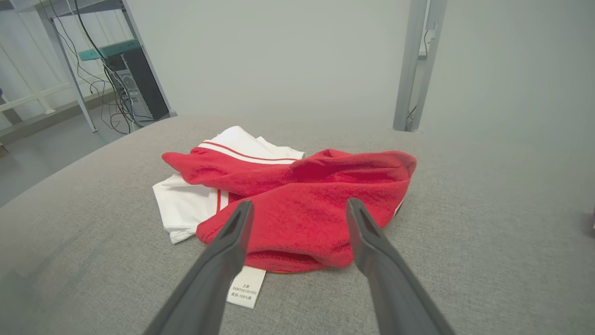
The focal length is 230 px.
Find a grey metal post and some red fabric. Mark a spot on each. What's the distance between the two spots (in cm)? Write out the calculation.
Grey metal post: at (48, 24), depth ≈ 108.6 cm
Red fabric: at (298, 192), depth ≈ 19.3 cm
Gap in the image plane ≈ 151.8 cm
Depth gap = 108.6 − 19.3 = 89.3 cm
Straight-line distance = √(gap in the image plane² + depth gap²) = √(151.8² + 89.3²) = 176.1 cm
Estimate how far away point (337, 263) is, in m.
0.179
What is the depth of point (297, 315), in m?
0.173
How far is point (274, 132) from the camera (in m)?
0.428
